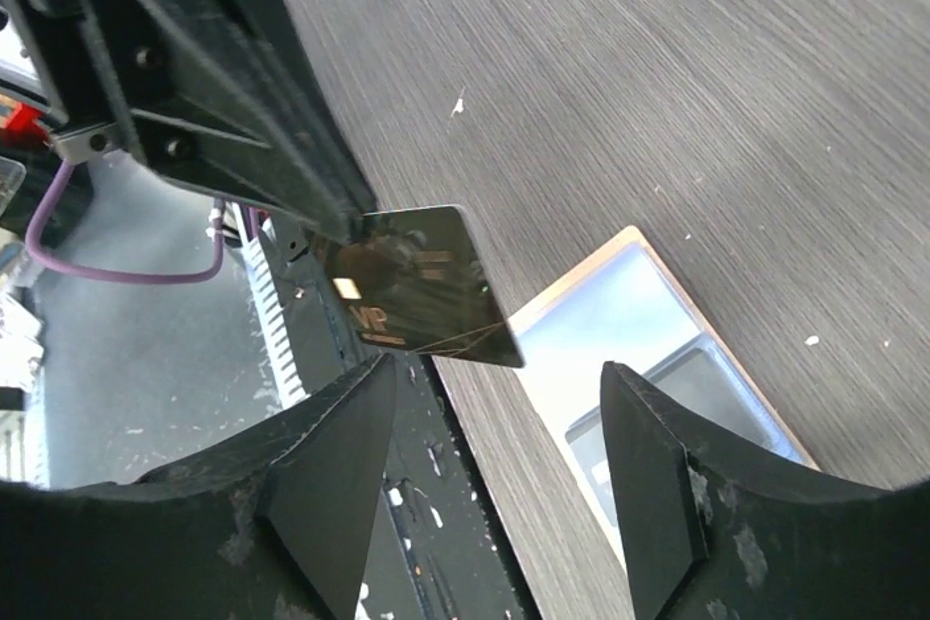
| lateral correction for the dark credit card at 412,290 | left |
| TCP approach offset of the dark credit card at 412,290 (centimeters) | 3.3 |
